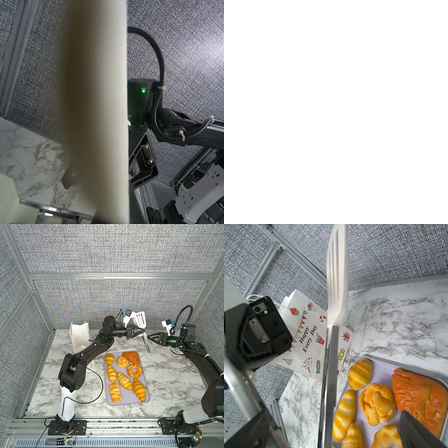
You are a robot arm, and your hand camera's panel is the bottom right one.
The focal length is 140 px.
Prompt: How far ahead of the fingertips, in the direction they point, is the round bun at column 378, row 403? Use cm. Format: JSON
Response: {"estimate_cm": 15.7}

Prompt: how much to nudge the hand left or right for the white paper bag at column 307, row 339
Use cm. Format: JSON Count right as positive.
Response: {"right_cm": -8.1}

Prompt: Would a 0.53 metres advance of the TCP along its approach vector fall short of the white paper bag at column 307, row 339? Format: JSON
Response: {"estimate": false}

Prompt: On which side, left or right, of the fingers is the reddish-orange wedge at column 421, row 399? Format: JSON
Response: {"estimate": "right"}

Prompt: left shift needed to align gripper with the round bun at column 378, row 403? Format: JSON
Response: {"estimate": false}

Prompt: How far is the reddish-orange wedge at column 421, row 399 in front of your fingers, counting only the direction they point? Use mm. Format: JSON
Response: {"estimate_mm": 127}

